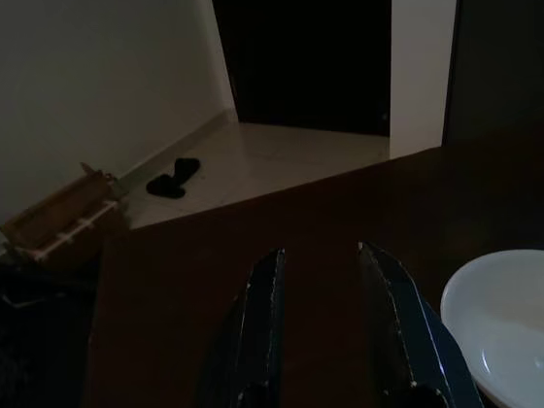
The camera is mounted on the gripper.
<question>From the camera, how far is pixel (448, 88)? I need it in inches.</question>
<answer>35.2 inches</answer>
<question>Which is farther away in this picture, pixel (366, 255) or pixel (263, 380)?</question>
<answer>pixel (366, 255)</answer>
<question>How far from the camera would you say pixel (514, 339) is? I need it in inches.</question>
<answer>11.1 inches</answer>
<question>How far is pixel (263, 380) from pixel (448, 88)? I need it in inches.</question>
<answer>38.1 inches</answer>
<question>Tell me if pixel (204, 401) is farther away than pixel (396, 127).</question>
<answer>no</answer>
